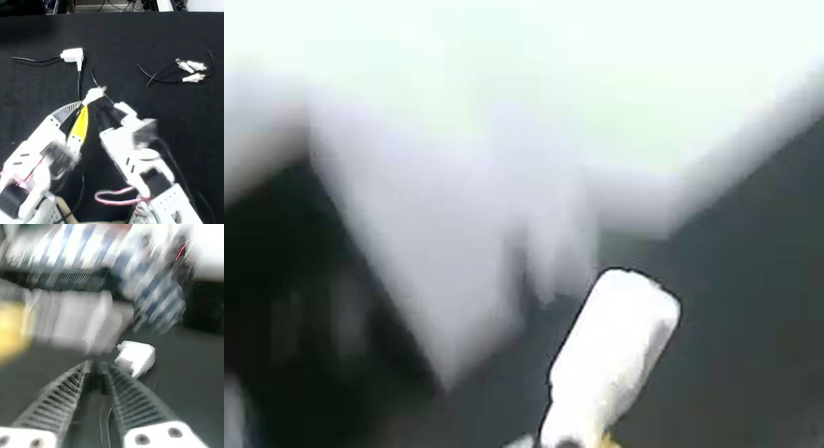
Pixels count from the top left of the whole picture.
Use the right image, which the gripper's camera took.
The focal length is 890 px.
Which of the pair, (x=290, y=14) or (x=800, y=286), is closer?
(x=800, y=286)

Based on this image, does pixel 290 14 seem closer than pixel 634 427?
No

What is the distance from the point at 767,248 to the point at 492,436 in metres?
0.205

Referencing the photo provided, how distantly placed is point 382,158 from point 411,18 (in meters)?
0.291

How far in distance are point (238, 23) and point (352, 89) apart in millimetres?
181

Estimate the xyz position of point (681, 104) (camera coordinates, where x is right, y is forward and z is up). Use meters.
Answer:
(0.186, 1.065, 0.141)

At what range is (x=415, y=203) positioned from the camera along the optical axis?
1.477m

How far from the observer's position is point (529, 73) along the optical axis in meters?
1.162

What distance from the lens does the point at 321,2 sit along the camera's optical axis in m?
1.258

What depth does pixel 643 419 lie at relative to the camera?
44.7 cm

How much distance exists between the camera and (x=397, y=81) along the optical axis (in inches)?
51.03

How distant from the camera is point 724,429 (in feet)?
1.355

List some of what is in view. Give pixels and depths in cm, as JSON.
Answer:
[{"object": "small white plastic plug", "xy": [612, 346], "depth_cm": 14.1}]

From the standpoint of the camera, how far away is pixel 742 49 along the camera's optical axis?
3.225 ft

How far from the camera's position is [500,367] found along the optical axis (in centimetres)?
54.8

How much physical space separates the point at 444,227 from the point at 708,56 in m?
0.634

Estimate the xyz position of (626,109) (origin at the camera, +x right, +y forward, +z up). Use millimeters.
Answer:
(127, 1117, 142)
